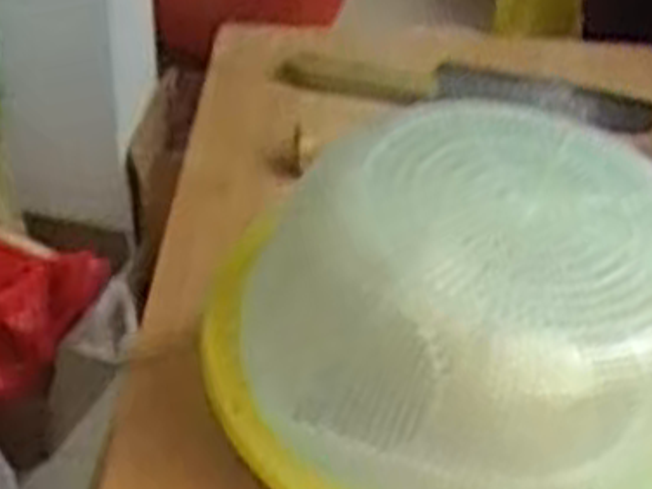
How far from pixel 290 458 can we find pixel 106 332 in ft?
4.18

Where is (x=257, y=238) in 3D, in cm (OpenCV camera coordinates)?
(-3.7, -0.3, 74.8)

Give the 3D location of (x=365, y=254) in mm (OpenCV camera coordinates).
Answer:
(19, 5, 662)

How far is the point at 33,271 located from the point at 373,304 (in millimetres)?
1329

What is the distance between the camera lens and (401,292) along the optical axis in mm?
629

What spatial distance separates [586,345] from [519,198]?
0.327ft

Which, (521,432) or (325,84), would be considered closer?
(521,432)

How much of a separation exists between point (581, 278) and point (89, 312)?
1.36 m

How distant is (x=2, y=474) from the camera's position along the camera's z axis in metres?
1.77

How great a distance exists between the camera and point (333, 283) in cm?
65.4

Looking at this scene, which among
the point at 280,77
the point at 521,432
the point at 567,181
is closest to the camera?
the point at 521,432

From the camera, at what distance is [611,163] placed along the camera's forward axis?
71.3 cm

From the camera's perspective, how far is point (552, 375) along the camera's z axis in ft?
1.97

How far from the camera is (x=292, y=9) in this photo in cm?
252.2

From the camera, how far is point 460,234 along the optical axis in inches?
25.91

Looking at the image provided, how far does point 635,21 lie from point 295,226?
68.7cm

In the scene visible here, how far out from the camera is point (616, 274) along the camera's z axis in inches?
25.35

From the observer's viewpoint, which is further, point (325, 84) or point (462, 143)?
point (325, 84)

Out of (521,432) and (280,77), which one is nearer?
(521,432)

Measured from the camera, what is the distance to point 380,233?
0.67 metres

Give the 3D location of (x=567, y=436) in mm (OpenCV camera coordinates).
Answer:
(111, 88, 624)

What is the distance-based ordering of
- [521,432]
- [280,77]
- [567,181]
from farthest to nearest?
[280,77], [567,181], [521,432]

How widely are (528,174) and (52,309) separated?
128.3cm
